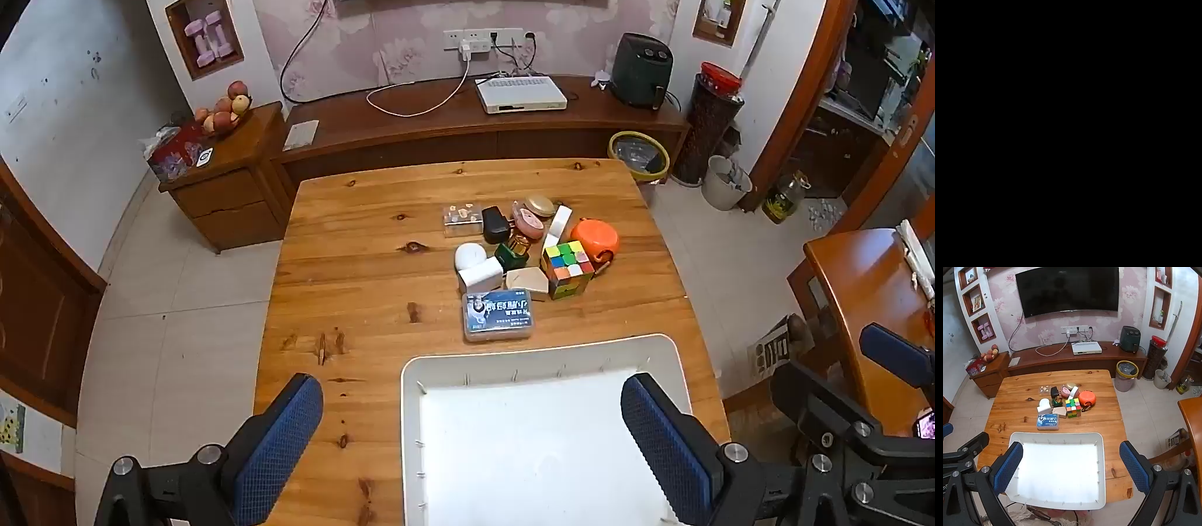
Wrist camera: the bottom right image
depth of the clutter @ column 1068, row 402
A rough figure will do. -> The clutter @ column 1068, row 402 appears at a camera distance of 48 cm.
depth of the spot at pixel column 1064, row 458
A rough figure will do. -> The spot at pixel column 1064, row 458 appears at a camera distance of 40 cm.
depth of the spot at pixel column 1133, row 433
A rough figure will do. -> The spot at pixel column 1133, row 433 appears at a camera distance of 107 cm.
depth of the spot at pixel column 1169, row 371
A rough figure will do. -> The spot at pixel column 1169, row 371 appears at a camera distance of 132 cm.
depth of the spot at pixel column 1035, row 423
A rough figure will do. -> The spot at pixel column 1035, row 423 appears at a camera distance of 50 cm.
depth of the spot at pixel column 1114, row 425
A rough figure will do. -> The spot at pixel column 1114, row 425 appears at a camera distance of 47 cm.
